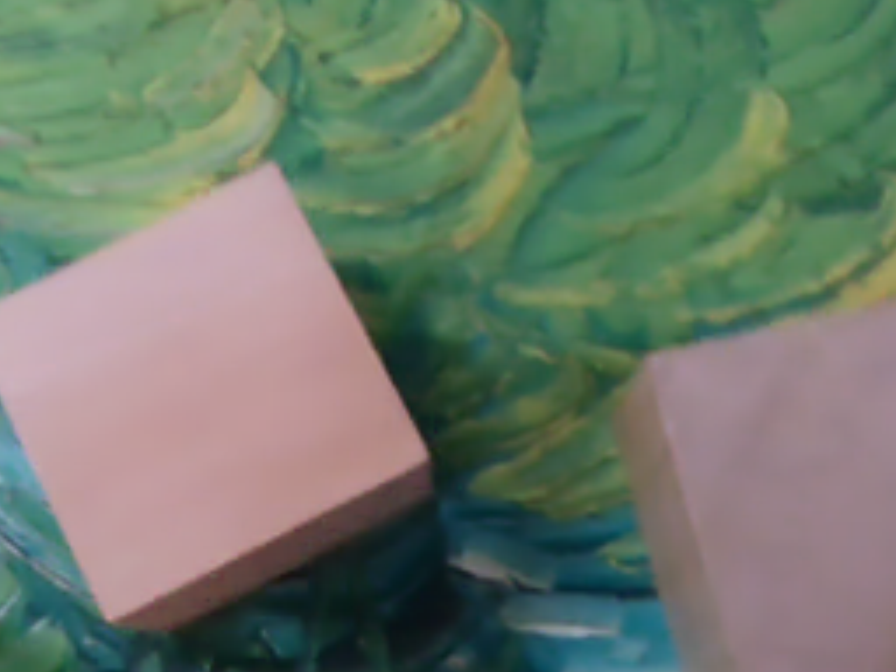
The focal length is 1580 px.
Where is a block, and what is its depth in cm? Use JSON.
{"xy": [190, 383], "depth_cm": 26.1}
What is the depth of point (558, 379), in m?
0.311
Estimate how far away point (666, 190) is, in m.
0.316
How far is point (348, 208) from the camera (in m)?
0.323
